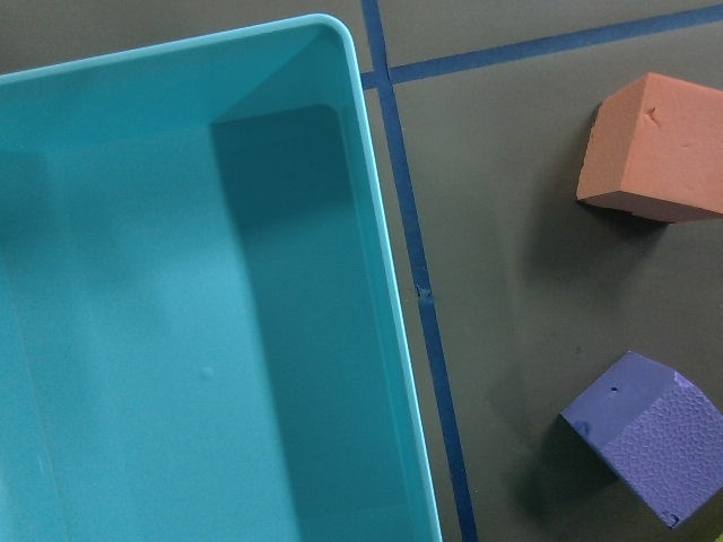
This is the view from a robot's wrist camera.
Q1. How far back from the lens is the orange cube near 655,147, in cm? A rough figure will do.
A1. 27 centimetres.

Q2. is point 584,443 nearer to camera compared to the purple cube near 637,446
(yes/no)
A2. No.

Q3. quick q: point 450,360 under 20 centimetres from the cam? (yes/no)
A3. No.

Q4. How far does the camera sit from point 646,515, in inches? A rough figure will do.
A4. 13 inches.

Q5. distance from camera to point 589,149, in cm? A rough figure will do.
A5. 32 centimetres.

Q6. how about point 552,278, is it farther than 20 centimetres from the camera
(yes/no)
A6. Yes.

